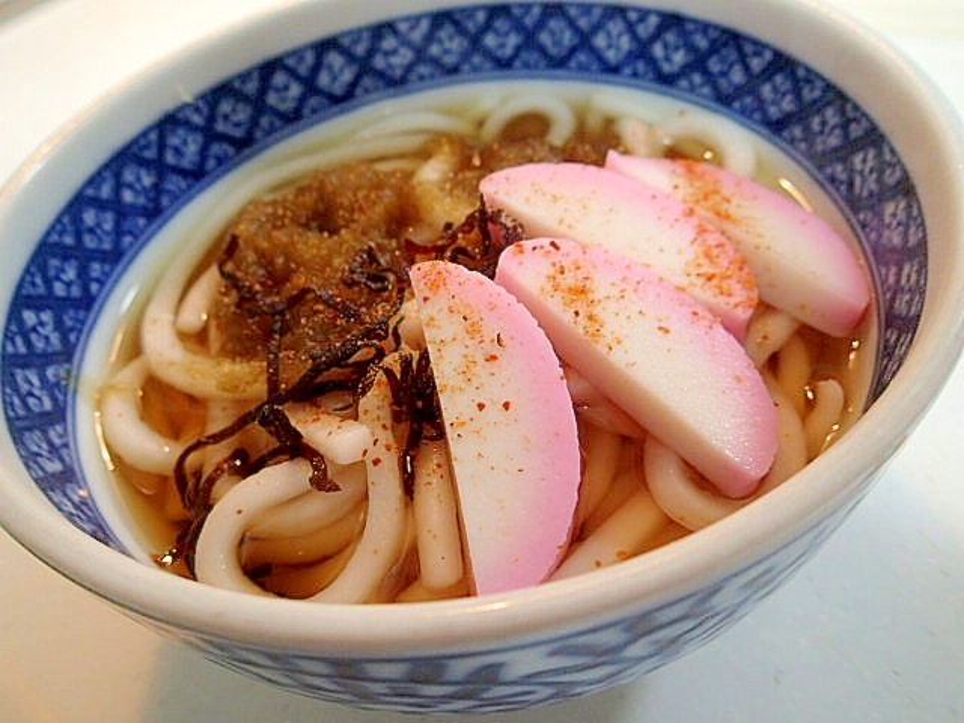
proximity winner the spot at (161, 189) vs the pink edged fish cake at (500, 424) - the pink edged fish cake at (500, 424)
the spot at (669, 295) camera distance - 24.0 cm
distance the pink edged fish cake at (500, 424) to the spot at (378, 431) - 2.6 cm
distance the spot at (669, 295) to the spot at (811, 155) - 5.1 cm
